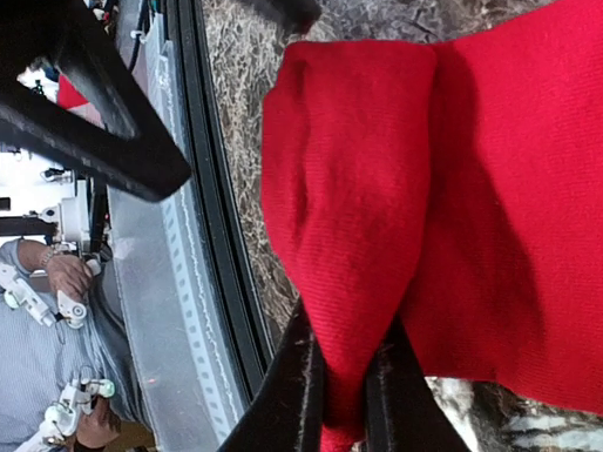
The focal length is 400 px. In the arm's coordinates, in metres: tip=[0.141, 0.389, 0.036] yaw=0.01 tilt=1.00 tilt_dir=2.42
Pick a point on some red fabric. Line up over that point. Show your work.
Red fabric: at (513, 184)
Spot straight below the gripper: (411, 293)
Gap right in the image ≈ 0.027 m
Gap up in the image ≈ 0.027 m
Image right, in the arm's axes = (cos(yaw), sin(yaw)) = (cos(0.01), sin(0.01)) = (1.000, 0.010)
Image up, in the arm's axes = (-sin(yaw), cos(yaw)) = (-0.010, 1.000)
Move = gap right × image right + gap up × image up = 0.027 × (1.000, 0.010) + 0.027 × (-0.010, 1.000) = (0.027, 0.027) m
Goal = tip + move = (0.141, 0.389) + (0.027, 0.027) = (0.168, 0.416) m
Length of the move = √(0.027² + 0.027²) = 0.038 m
Lined up before moving (within 0.02 m)? 0.038 ≥ 0.02, so no
